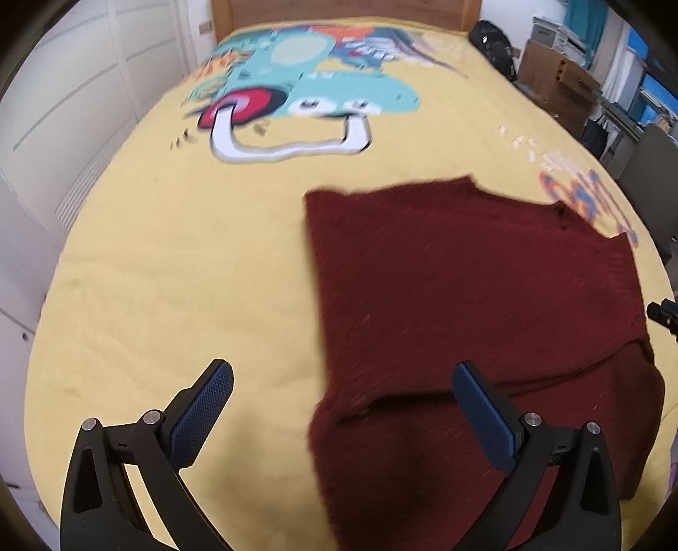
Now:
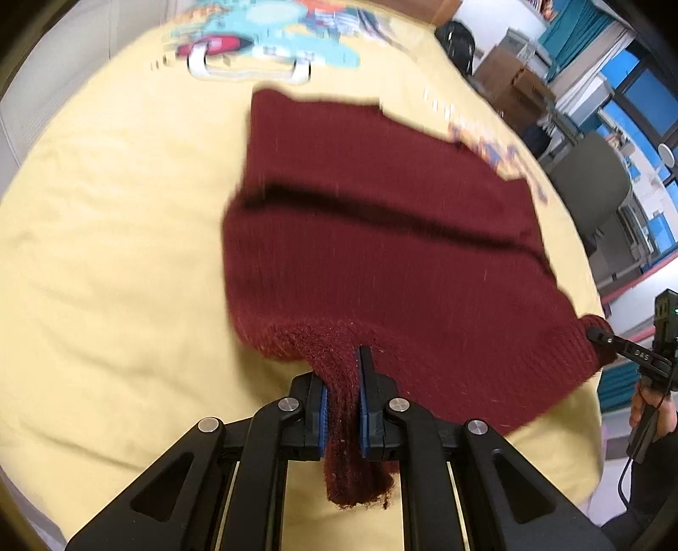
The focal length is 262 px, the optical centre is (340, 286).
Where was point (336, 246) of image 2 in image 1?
hidden
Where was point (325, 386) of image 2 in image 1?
on the gripper
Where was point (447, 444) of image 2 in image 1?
on the gripper
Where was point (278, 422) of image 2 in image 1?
on the gripper
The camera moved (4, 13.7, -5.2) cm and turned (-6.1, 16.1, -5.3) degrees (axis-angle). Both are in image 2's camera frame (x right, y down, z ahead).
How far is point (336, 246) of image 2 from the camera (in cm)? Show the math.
Match in image 1: hidden, so can't triangulate
Estimated depth ~ 20.1 cm
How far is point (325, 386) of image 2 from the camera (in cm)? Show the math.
Match in image 1: it moves with the camera, so can't triangulate
Estimated depth ~ 8.9 cm
